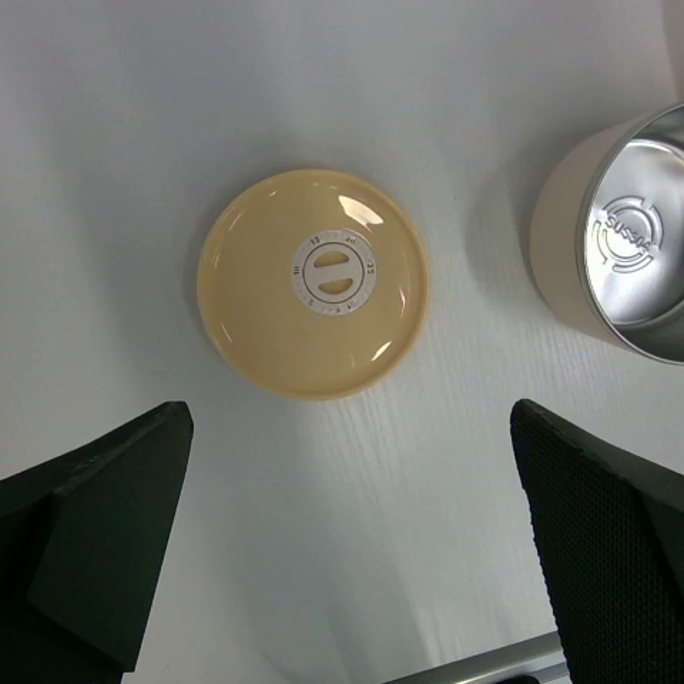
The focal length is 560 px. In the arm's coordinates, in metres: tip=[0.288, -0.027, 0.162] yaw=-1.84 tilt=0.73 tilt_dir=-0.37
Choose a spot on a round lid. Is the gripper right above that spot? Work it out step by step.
Round lid: at (314, 278)
Where the gripper would land: (325, 342)
Error right in the image: about -0.005 m
Error up in the image: about 0.033 m
Image right, in the arm's axes = (cos(yaw), sin(yaw)) = (cos(-1.84), sin(-1.84)) = (-0.266, -0.964)
Image up, in the arm's axes = (-sin(yaw), cos(yaw)) = (0.964, -0.266)
Move = error right * image right + error up * image up = -0.005 * (-0.266, -0.964) + 0.033 * (0.964, -0.266) = (0.033, -0.004) m
Goal = tip + move = (0.288, -0.027) + (0.033, -0.004) = (0.321, -0.031) m
Length of the move = sqrt(0.033^2 + (-0.004)^2) = 0.033 m
Lined up (within 0.02 m)? 0.033 >= 0.02, so no
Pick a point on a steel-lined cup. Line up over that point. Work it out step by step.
Steel-lined cup: at (663, 217)
Where the gripper would land: (325, 342)
Error right in the image: about 0.182 m
Error up in the image: about 0.064 m
Image right, in the arm's axes = (cos(yaw), sin(yaw)) = (cos(-1.84), sin(-1.84)) = (-0.266, -0.964)
Image up, in the arm's axes = (-sin(yaw), cos(yaw)) = (0.964, -0.266)
Move = error right * image right + error up * image up = 0.182 * (-0.266, -0.964) + 0.064 * (0.964, -0.266) = (0.013, -0.192) m
Goal = tip + move = (0.288, -0.027) + (0.013, -0.192) = (0.301, -0.219) m
Length of the move = sqrt(0.013^2 + (-0.192)^2) = 0.192 m
Lined up already (within 0.02 m)? 0.192 >= 0.02, so no
